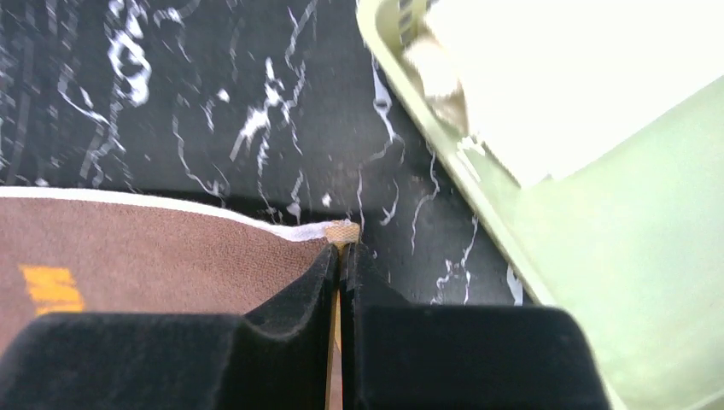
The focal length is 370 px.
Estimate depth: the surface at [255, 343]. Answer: Depth: 43 millimetres.
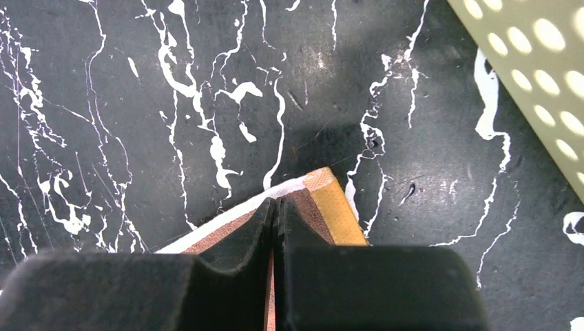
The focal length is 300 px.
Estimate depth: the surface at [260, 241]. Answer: Depth: 91 millimetres.
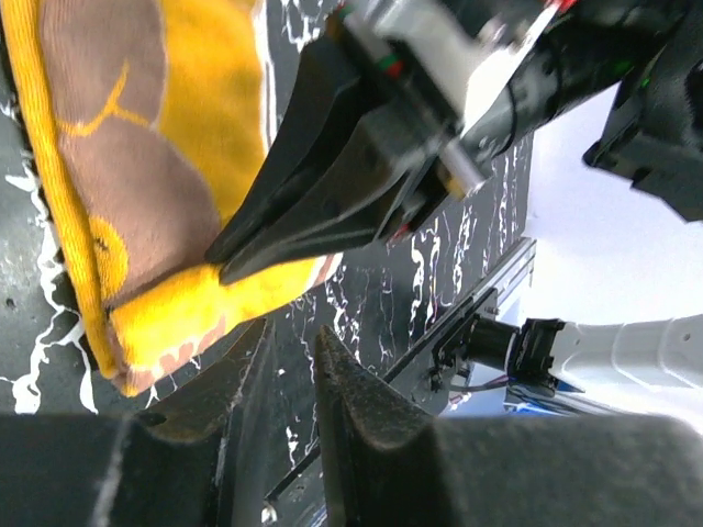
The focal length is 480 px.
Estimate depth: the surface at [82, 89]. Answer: Depth: 178 millimetres.
